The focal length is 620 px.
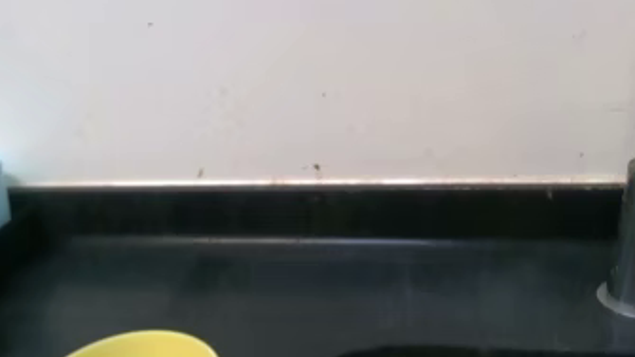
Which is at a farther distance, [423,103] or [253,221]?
[253,221]

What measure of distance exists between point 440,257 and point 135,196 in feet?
0.82

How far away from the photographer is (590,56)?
43.1 cm

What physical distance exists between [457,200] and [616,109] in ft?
0.41

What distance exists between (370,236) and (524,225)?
0.12m

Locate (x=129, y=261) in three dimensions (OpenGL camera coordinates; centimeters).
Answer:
(-15.1, -6.7, -49.4)

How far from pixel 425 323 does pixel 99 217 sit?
294mm

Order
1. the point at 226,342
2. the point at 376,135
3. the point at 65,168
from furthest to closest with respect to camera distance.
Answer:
1. the point at 65,168
2. the point at 376,135
3. the point at 226,342

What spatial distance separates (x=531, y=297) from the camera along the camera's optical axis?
405 millimetres

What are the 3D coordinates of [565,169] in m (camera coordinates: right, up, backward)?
(0.182, 0.005, -0.459)

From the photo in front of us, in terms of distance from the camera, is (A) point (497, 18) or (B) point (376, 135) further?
(B) point (376, 135)

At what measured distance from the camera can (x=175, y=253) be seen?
0.50 metres

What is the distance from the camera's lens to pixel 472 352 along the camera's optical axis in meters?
0.36

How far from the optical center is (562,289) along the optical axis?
0.41 metres

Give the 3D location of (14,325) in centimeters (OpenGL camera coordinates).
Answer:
(-21.2, -10.2, -42.1)

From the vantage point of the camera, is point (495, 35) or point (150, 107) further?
point (150, 107)

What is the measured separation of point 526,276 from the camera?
0.43m

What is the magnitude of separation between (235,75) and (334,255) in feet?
0.51

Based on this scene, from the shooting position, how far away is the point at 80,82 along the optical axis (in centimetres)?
49.7

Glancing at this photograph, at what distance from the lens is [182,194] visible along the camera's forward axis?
1.653 feet

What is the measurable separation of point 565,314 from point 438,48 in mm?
198

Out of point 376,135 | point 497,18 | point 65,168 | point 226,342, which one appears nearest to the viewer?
point 226,342

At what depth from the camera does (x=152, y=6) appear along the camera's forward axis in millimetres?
466
